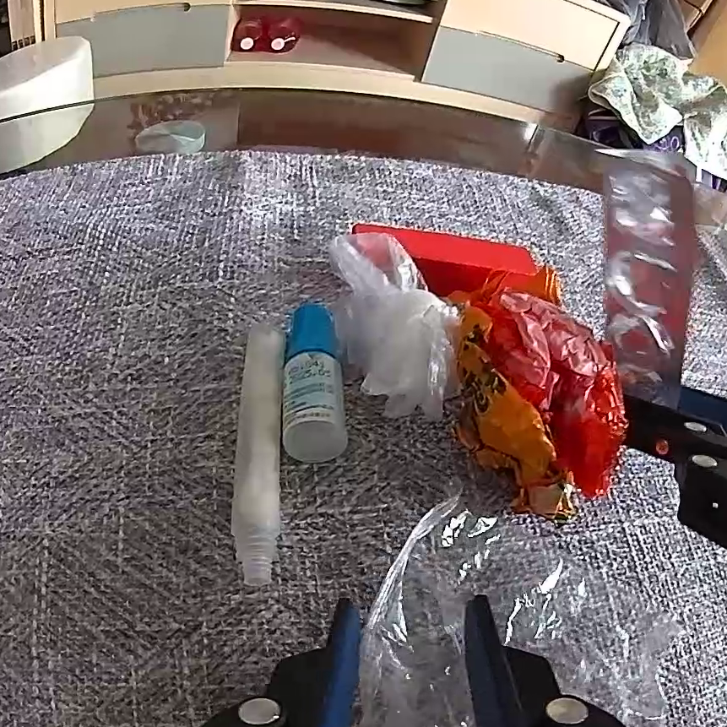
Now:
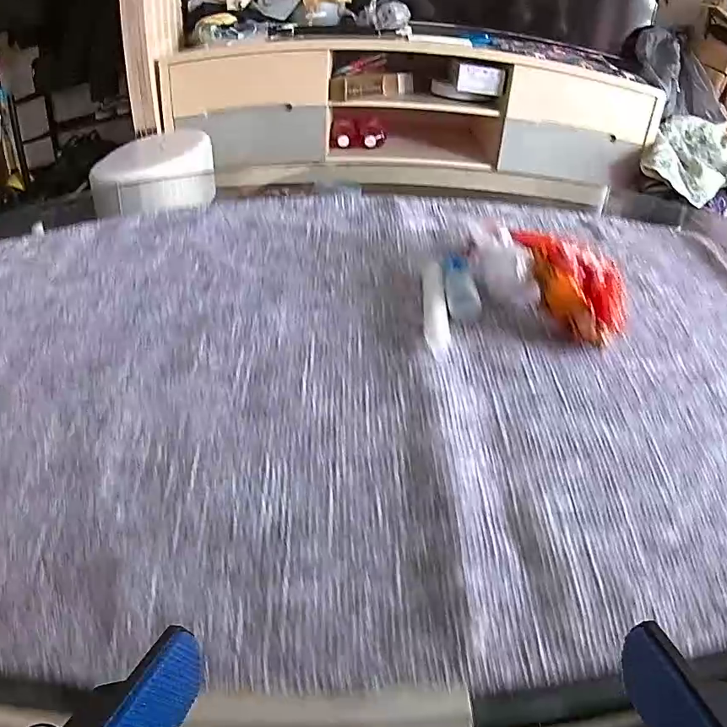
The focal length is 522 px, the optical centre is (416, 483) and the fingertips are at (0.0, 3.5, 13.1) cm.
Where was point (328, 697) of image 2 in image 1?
out of view
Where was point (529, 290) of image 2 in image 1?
[444, 404]
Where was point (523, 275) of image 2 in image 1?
[435, 377]
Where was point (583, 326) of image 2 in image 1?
[540, 493]
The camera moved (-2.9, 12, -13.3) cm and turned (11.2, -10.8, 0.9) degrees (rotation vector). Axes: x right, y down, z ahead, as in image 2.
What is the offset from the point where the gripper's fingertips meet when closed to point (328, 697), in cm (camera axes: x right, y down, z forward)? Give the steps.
Same point in image 1: out of view, so can't triangulate
Depth by eye ≈ 16.2 cm
Right of the camera ≈ -2.9 cm
Down from the camera ≈ 7.2 cm
From the fingertips = (right, down, depth) − fingertips = (-2.9, 7.2, 16.2) − (0.0, 3.5, 13.1) = (-2.9, 3.7, 3.1) cm
Would the fingertips close on that exact spot? no
